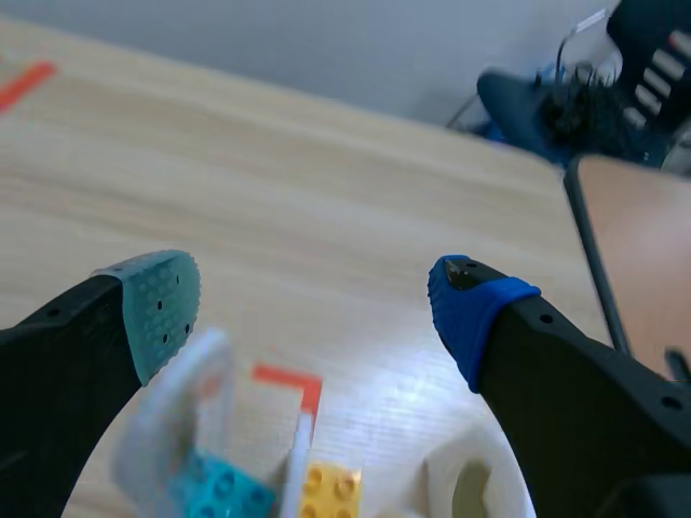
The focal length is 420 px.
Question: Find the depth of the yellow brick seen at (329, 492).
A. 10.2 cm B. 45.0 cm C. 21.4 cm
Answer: C.

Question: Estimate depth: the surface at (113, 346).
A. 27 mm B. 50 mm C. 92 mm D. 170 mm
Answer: C.

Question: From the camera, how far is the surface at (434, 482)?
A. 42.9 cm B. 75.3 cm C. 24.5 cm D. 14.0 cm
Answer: C.

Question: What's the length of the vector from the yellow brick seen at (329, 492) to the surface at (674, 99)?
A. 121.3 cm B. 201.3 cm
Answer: A.

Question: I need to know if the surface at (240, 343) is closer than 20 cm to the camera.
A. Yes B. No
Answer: B.

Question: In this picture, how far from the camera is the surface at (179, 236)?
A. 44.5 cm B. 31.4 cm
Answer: B.

